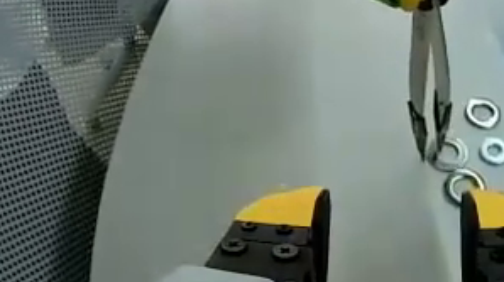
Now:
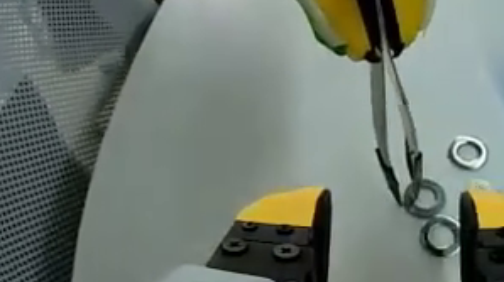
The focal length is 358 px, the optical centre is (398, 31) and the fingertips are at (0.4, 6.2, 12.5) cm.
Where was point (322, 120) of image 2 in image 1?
[339, 93]
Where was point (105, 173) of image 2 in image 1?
[123, 156]
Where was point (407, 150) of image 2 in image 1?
[435, 103]
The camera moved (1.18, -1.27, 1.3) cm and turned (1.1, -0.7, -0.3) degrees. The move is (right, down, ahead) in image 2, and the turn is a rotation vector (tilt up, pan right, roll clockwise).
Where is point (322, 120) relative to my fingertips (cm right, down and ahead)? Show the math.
Match in image 1: (339, 93)
Lens distortion: too large to triangulate
Depth: about 17.9 cm
Right of the camera: about -3.9 cm
Down from the camera: about 4.7 cm
Offset = (right, down, depth) - fingertips = (-3.9, 4.7, 17.9) - (0.4, 6.2, 12.5) = (-4.3, -1.5, 5.4) cm
Is that point where the fingertips would close? no
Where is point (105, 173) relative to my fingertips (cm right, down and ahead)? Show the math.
Match in image 1: (123, 156)
Lens distortion: too large to triangulate
Depth: about 13.4 cm
Right of the camera: about -15.9 cm
Down from the camera: about 7.7 cm
Offset = (right, down, depth) - fingertips = (-15.9, 7.7, 13.4) - (0.4, 6.2, 12.5) = (-16.3, 1.5, 0.9) cm
Is that point where the fingertips would close? no
